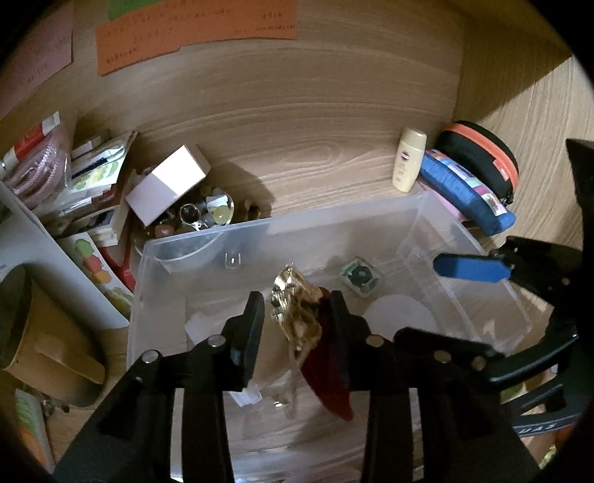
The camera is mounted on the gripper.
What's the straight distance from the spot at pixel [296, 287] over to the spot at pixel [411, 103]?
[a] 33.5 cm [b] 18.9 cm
a
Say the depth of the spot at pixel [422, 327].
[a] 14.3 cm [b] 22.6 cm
a
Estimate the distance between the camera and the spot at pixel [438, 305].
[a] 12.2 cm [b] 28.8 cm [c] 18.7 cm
c
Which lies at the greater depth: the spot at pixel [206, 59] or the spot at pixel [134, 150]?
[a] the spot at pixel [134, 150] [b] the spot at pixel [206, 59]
a
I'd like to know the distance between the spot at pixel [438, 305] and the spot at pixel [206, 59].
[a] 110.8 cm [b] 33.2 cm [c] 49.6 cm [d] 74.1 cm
b
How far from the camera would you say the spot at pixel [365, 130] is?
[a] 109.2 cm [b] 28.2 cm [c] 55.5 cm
b
